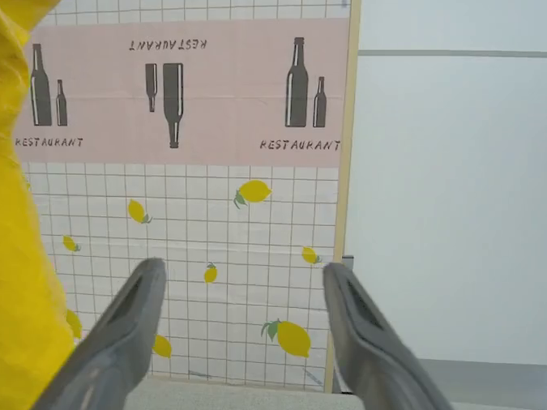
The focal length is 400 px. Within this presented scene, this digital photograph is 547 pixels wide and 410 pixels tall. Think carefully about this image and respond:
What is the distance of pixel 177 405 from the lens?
16.61 inches

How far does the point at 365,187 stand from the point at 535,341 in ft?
2.037

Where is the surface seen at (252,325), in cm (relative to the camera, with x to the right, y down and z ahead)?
(-4.9, 29.0, 94.2)

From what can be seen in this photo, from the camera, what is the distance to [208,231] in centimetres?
92.2

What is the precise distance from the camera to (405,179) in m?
1.069

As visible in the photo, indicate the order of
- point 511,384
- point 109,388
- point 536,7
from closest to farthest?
point 109,388 → point 536,7 → point 511,384

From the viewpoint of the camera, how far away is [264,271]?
92.5cm

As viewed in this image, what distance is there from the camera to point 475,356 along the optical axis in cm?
112.3

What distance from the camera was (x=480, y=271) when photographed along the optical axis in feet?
3.580

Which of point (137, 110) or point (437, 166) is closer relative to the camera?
point (137, 110)

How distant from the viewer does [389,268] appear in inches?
43.29

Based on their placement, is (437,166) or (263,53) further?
(437,166)

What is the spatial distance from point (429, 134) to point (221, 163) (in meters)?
0.531

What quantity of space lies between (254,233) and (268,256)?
6.2 centimetres

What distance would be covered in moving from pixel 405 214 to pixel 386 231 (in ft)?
0.212

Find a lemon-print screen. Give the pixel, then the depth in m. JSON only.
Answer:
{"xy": [188, 107], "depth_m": 0.890}

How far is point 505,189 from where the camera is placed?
3.487 ft

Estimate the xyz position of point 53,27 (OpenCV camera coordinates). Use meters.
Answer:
(-0.486, -0.395, 0.862)
